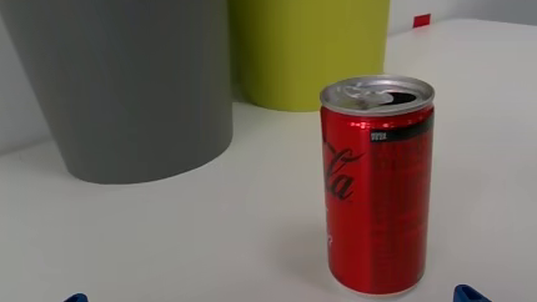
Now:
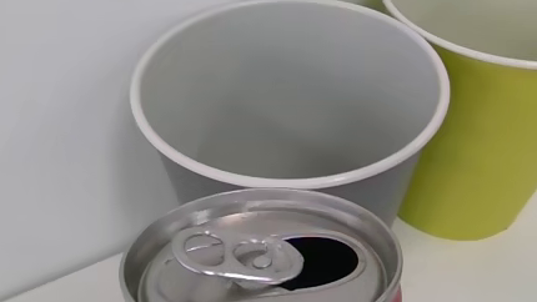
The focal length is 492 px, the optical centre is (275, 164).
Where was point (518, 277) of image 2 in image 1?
hidden
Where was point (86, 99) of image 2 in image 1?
out of view
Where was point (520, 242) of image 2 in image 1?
hidden
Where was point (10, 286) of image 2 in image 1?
out of view
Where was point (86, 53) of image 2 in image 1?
out of view
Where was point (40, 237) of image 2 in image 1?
out of view
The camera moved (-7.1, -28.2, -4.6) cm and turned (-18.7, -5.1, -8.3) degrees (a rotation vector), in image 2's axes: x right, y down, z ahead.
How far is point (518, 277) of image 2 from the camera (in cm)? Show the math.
In image 1: hidden, so can't triangulate
Depth: about 47.1 cm
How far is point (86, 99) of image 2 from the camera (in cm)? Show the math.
In image 1: out of view, so can't triangulate
Depth: about 38.2 cm
